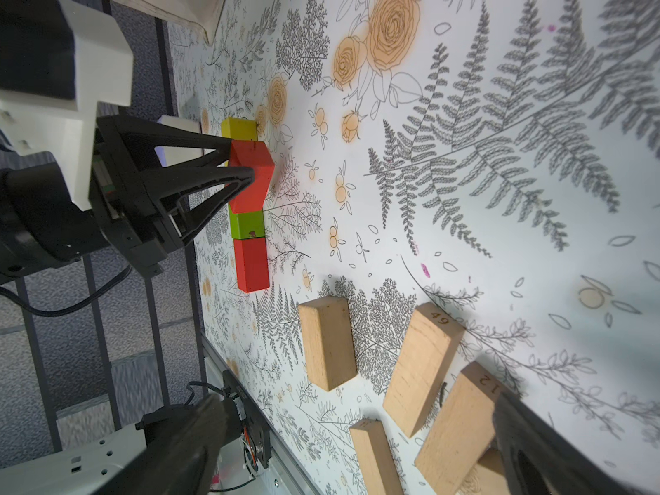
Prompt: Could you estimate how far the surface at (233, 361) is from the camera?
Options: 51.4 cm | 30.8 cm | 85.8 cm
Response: 51.4 cm

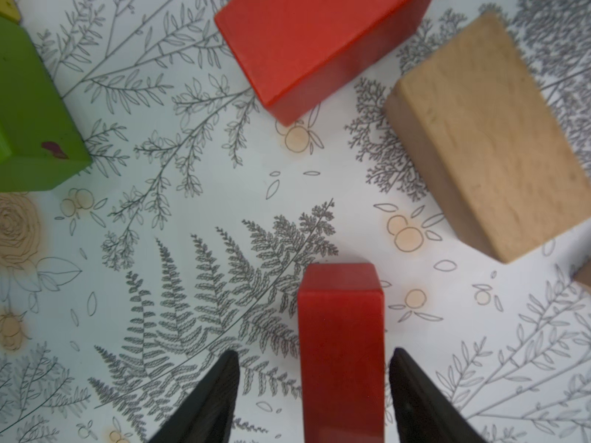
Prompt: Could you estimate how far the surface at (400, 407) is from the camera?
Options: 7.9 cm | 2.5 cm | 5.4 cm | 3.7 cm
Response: 7.9 cm

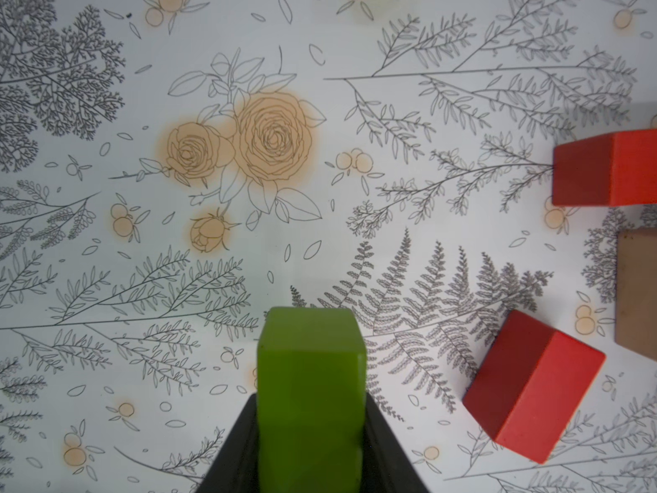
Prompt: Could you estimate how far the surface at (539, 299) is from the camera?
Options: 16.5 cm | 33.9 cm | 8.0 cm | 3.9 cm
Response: 16.5 cm

